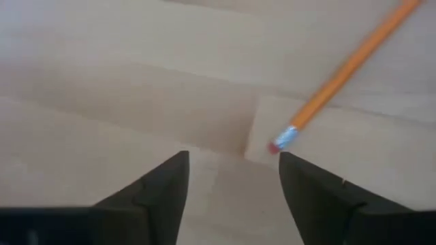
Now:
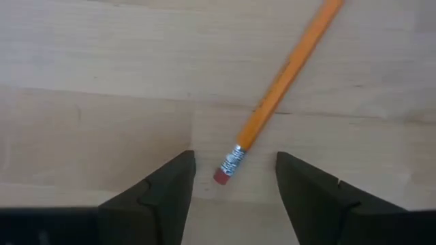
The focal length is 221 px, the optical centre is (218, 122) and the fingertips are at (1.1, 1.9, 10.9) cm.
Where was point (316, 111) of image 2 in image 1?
[363, 108]
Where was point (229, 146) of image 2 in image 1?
[283, 126]
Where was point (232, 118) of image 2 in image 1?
[290, 105]
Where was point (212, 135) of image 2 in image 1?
[271, 116]
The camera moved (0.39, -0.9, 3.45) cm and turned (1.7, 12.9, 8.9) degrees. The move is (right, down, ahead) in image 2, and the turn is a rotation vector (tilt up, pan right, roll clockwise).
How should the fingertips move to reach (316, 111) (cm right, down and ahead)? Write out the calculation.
In image 1: (363, 108)
Lens distortion: small, but the shift is too small to rely on once the turn is undone
Depth by eye ≈ 10.8 cm
Right of the camera = (x − centre x) × depth ÷ focal length = (316 − 218) × 10.8 ÷ 221 = 4.8 cm
Down from the camera = (y − centre y) × depth ÷ focal length = (111 − 122) × 10.8 ÷ 221 = -0.5 cm
Offset = (right, down, depth) − fingertips = (4.8, -0.5, 10.8) − (1.1, 1.9, 10.9) = (3.7, -2.4, -0.1) cm
Is that point where the fingertips would close? no
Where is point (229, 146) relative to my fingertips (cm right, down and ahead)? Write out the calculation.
In image 1: (283, 126)
Lens distortion: small
Corrected for the turn = (283, 126) rotated by (-1.7, -12.9, -8.9) degrees = (232, 126)
Disparity in y = 126 − 146 = -20 px
Pixels from centre = 126 − 122 = 4 px
Depth = (focal length × move down − pixels from centre × move ahead) ÷ disparity = (221 × (-0.9) − 4 × 3.45) ÷ (-20) = (-198.9 − 13.8) ÷ (-20) = -212.7 ÷ (-20) = 10.6 cm
Right of the camera = (x − centre x) × depth ÷ focal length = (229 − 218) × 10.6 ÷ 221 = 0.5 cm
Down from the camera = (y − centre y) × depth ÷ focal length = (146 − 122) × 10.6 ÷ 221 = 1.2 cm
Offset = (right, down, depth) − fingertips = (0.5, 1.2, 10.6) − (1.1, 1.9, 10.9) = (-0.6, -0.7, -0.3) cm
Is that point where the fingertips would close? yes
